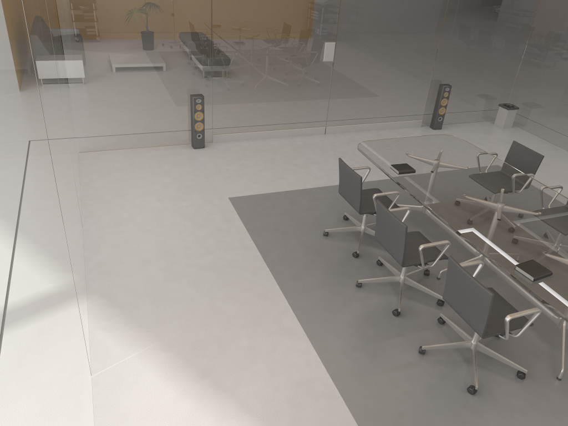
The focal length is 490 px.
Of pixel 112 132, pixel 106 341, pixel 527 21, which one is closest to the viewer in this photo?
pixel 106 341

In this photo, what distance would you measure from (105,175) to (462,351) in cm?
424

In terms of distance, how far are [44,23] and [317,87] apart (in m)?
4.24

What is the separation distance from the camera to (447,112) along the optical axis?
8005 millimetres

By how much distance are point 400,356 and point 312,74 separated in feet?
14.4

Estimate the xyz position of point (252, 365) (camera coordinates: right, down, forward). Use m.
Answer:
(-0.22, 1.05, 3.41)

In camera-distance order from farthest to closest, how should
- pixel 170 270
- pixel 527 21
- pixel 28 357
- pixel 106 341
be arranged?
pixel 527 21, pixel 170 270, pixel 106 341, pixel 28 357

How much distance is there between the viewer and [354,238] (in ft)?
16.1

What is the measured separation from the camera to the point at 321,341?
3.64 meters

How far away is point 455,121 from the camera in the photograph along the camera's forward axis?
26.7ft

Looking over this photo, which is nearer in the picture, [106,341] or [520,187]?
[106,341]

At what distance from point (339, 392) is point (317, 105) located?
469 cm

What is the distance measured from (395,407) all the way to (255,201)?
2832 mm

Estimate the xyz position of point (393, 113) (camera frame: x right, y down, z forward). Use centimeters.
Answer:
(169, -154, 761)

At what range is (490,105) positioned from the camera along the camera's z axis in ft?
27.1

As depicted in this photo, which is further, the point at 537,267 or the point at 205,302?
the point at 205,302

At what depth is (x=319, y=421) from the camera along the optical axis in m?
3.05

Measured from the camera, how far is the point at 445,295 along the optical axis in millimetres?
3462

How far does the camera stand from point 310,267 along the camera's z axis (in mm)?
4427

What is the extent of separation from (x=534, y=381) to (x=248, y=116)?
186 inches

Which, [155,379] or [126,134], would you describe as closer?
[155,379]

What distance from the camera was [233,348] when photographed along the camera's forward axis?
353 centimetres

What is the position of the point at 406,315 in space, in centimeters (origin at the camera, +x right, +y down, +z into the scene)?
(99, 83, 396)
